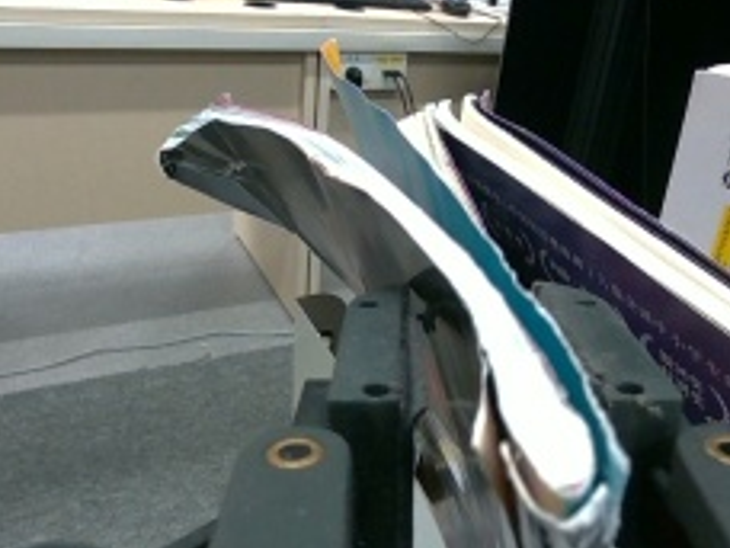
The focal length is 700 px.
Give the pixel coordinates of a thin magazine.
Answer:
[379,209]

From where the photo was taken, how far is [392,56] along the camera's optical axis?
4.957 ft

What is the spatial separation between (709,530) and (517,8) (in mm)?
1346

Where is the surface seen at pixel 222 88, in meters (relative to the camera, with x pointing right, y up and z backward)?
(-0.279, 0.368, -1.412)

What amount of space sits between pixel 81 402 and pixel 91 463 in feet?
0.62

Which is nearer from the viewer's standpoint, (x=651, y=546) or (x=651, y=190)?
(x=651, y=546)

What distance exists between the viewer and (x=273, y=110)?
4.868 feet

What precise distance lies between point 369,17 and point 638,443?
1.52 m

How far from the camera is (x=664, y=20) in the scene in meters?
1.20

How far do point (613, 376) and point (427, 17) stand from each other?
1.63 metres

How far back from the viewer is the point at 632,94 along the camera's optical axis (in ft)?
4.29

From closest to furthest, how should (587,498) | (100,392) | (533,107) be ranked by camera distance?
(587,498)
(533,107)
(100,392)

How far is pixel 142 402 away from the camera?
148.4cm

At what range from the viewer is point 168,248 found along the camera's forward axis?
6.920 feet

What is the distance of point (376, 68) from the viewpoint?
4.959 feet

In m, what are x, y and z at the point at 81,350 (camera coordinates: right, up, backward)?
(-0.643, -0.176, -1.629)

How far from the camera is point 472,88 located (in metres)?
1.64

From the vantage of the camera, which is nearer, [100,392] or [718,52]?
[718,52]
